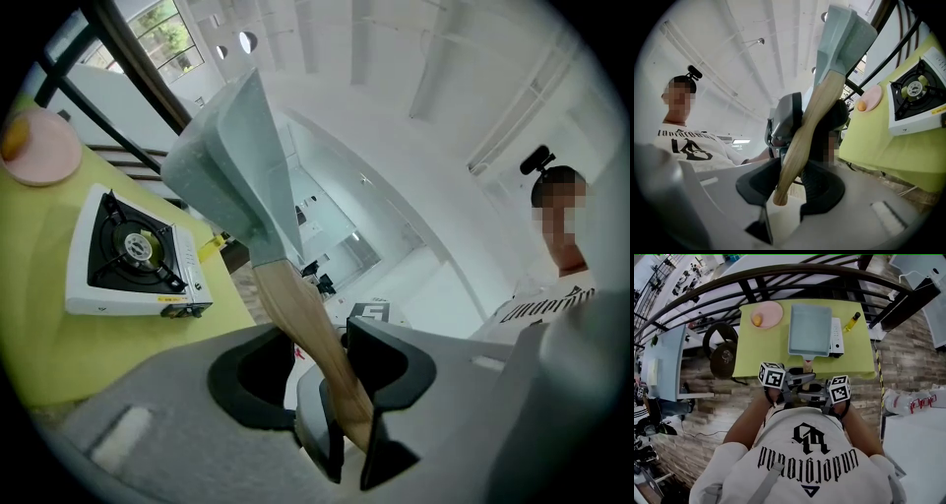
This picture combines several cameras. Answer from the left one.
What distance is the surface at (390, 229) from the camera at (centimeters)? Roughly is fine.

approx. 328cm

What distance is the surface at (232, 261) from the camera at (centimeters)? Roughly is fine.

approx. 139cm

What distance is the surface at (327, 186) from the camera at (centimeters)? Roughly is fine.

approx. 364cm

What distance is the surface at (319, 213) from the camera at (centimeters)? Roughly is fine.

approx. 358cm

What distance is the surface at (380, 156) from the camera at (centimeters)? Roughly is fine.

approx. 144cm

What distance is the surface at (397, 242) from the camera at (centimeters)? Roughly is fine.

approx. 321cm

